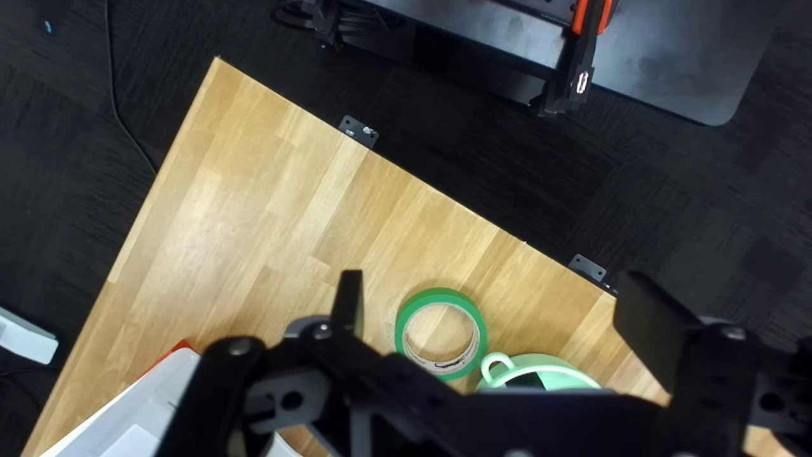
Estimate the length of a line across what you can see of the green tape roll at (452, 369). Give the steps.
True size ≈ 10.3 cm
Opposite edges: (402, 305), (483, 356)
Apparent size = √((483 - 402)² + (356 - 305)²) = 96 px
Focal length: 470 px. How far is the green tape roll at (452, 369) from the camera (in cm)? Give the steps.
Distance = focal length · true size / apparent size = 470 · 10.3 / 96 = 50.4 cm
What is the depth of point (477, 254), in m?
0.51
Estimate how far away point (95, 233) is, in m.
1.36
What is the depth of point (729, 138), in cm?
122.3
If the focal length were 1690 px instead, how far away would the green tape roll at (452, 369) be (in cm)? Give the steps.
Distance = focal length · true size / apparent size = 1690 · 10.3 / 96 = 181.3 cm
